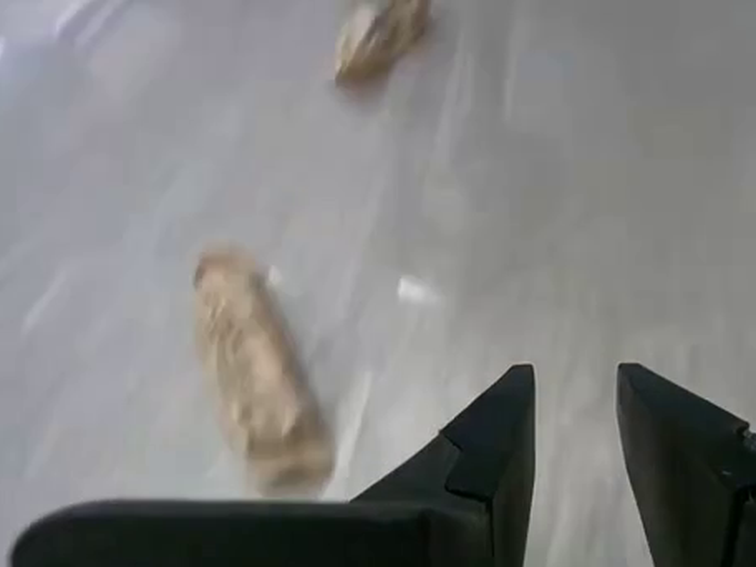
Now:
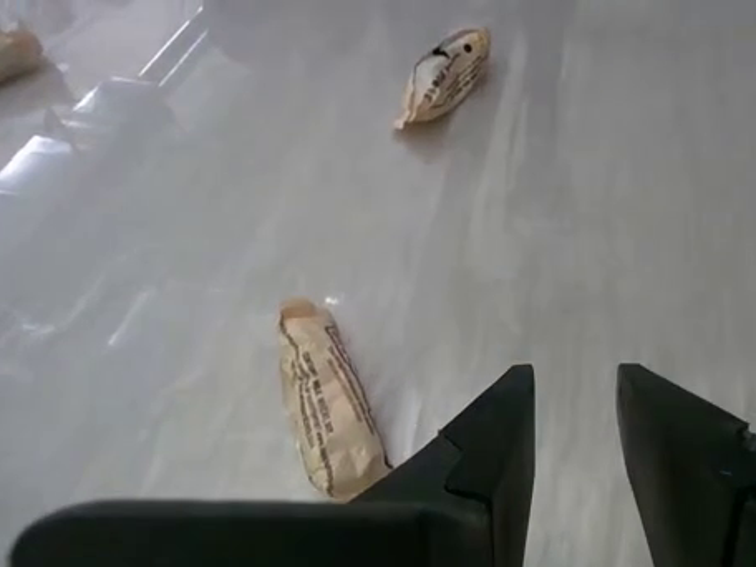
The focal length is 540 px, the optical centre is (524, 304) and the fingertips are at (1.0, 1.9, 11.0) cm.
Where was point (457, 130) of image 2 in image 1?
[398, 83]
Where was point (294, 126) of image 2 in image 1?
[219, 74]
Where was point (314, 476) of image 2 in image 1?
[233, 438]
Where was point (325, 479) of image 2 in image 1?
[245, 441]
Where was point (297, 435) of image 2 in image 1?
[214, 396]
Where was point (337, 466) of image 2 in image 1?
[260, 426]
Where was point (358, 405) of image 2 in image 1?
[283, 360]
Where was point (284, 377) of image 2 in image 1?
[200, 335]
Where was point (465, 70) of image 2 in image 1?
[405, 18]
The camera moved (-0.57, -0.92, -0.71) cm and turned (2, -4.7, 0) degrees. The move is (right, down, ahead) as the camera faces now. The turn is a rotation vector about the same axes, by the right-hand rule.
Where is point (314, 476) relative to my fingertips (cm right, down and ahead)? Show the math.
Same point in image 1: (233, 438)
Lens distortion: small
Corrected for the turn = (233, 438) rotated by (-2, 4.7, 0) degrees = (286, 452)
Parallax in x = 286 - 314 = -28 px
Pixels from centre = 286 - 524 = -238 px
Depth = (focal length * move right - pixels from centre * move ahead) / parallax = (540 * (-0.57) - (-238) * (-0.71)) / (-28) = (-307.8 - 168.98) / (-28) = -476.78 / (-28) = 17.0 cm
Right of the camera = (x - centre x) * depth / focal length = (314 - 524) * 17.0 / 540 = -6.6 cm
Down from the camera = (y - centre y) * depth / focal length = (476 - 304) * 17.0 / 540 = 5.4 cm
From the fingertips = (right, down, depth) - fingertips = (-6.6, 5.4, 17.0) - (1.0, 1.9, 11.0) = (-7.6, 3.5, 6.0) cm
Between the fingers? no
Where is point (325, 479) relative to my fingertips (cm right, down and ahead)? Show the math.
Same point in image 1: (245, 441)
Lens distortion: small, but there's too little parallax to triangulate reliably
Estimated depth ≈ 15.9 cm
Right of the camera = (x - centre x) * depth / focal length = (325 - 524) * 15.9 / 540 = -5.9 cm
Down from the camera = (y - centre y) * depth / focal length = (479 - 304) * 15.9 / 540 = 5.2 cm
From the fingertips = (right, down, depth) - fingertips = (-5.9, 5.2, 15.9) - (1.0, 1.9, 11.0) = (-6.9, 3.3, 4.9) cm
Between the fingers? no
